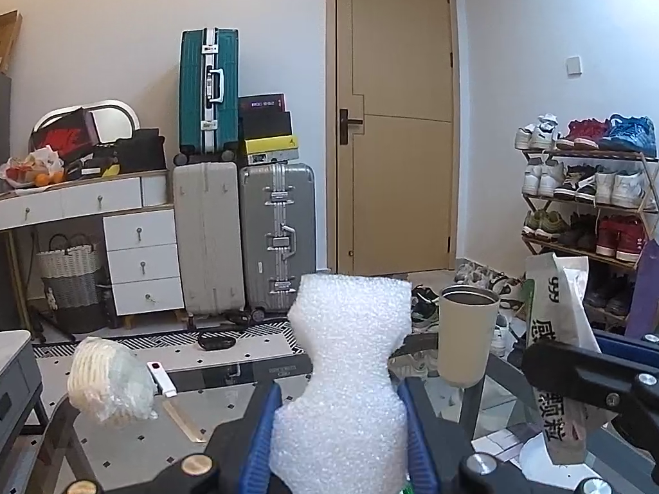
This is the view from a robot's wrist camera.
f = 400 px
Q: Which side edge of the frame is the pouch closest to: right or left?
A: right
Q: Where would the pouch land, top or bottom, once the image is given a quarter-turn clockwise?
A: bottom
